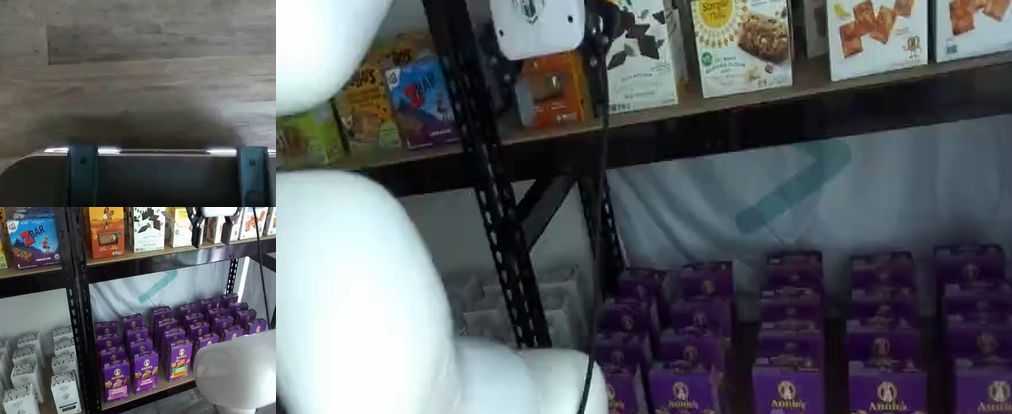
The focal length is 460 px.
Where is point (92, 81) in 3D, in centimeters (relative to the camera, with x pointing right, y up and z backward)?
(-9.7, 4.8, -99.0)

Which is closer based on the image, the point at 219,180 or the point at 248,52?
the point at 219,180

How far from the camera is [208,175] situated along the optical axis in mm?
662

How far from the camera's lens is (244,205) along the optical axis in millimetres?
622

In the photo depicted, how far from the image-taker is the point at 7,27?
99.0cm

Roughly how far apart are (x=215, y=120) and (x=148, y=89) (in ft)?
0.514

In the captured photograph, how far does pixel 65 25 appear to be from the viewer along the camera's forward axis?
3.241 feet

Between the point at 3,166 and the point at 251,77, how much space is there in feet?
1.857

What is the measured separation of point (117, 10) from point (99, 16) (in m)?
0.042

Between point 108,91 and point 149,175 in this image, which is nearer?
point 149,175

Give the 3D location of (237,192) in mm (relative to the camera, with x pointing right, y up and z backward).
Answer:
(141, -124, -656)

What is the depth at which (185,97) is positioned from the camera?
38.89 inches

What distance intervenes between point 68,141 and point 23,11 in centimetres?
29.6

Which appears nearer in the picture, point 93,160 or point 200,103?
point 93,160

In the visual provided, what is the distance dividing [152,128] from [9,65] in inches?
13.31

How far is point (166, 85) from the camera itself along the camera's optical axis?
38.88 inches

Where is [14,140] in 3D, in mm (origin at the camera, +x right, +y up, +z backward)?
(-266, -79, -999)

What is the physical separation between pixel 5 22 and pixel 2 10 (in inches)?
1.03

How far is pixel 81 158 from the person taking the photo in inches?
25.31

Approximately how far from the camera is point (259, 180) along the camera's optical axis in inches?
24.97

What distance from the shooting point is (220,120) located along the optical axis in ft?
3.246
